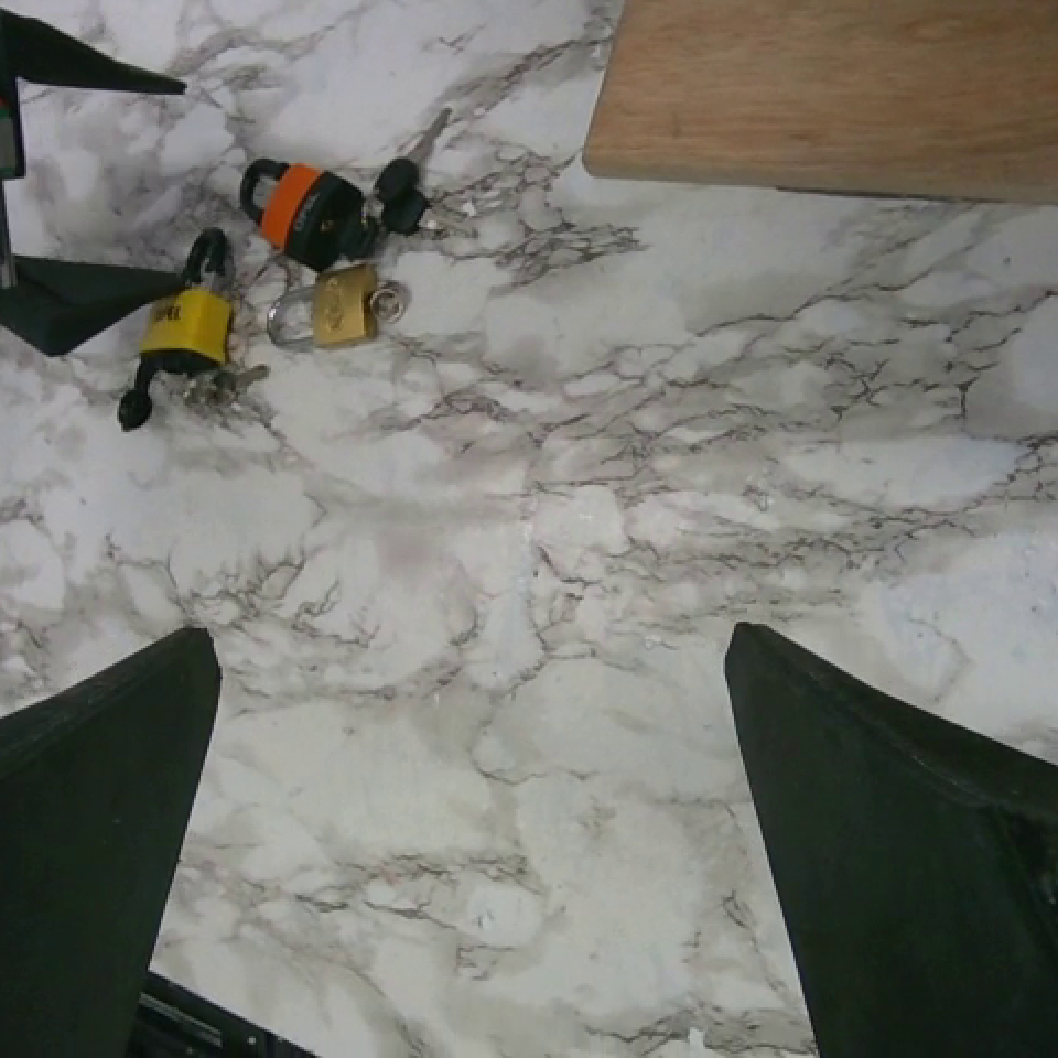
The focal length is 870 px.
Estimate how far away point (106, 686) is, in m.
0.112
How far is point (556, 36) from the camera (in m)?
0.389
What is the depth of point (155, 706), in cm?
12.0
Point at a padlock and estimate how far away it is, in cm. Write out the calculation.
Pixel: (188, 325)
Opposite edges: (151, 323), (226, 348)
Apparent span = sqrt((226 - 151)^2 + (348 - 323)^2) = 79 px
Real span ≈ 4.1 cm
Distance from the camera = focal length * real span / apparent span = 870 * 4.1 / 79 = 45.2 cm
